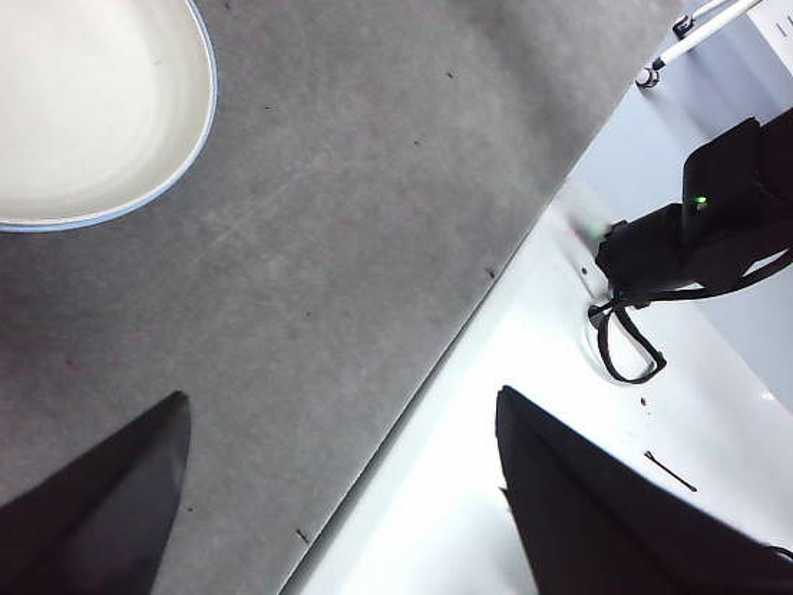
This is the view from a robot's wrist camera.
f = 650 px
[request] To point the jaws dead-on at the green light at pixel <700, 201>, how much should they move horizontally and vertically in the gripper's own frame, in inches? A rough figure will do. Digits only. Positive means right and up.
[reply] (9, -2)
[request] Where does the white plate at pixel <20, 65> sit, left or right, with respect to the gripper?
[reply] left
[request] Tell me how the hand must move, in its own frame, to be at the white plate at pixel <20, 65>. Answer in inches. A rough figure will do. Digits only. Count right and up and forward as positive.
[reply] (-6, 2, 9)
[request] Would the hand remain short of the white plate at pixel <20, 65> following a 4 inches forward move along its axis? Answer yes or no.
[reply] Yes.
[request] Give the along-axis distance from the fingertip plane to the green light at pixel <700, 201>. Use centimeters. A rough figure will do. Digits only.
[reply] 32
